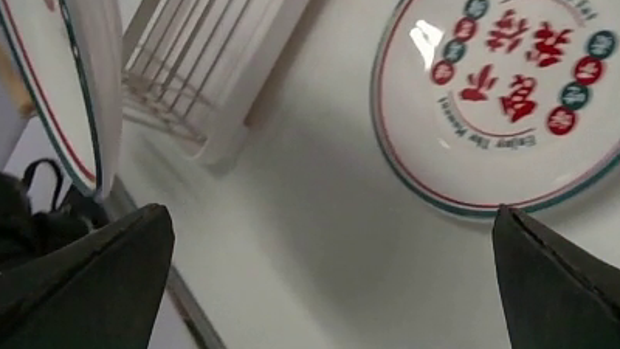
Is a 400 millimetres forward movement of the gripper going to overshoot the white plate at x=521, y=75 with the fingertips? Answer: Yes
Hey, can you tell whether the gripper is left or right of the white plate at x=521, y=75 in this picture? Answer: Left
